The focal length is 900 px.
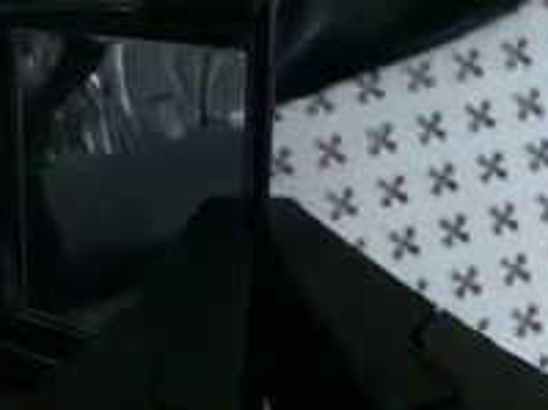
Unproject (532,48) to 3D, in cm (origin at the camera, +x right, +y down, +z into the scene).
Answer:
(5.6, -3.5, 20.2)

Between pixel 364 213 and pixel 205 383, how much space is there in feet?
0.439

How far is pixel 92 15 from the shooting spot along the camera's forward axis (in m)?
0.110

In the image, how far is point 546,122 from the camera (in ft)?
0.667

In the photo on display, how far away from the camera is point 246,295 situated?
0.082 meters

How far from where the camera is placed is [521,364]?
7.1 cm

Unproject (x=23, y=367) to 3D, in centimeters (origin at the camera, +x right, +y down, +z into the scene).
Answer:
(-3.7, 2.4, 13.3)

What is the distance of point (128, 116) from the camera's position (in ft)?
0.393

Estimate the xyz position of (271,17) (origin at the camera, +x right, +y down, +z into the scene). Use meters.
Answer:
(0.000, -0.022, 0.103)

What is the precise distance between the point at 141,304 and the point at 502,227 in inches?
5.48

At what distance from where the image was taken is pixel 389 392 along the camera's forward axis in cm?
6.6

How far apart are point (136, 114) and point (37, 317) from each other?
3.7 centimetres

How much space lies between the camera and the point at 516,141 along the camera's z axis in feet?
0.664

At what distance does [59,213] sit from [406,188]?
0.300ft

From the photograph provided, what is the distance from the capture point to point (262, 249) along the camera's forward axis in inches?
3.68

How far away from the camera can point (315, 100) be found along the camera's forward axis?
19.2cm
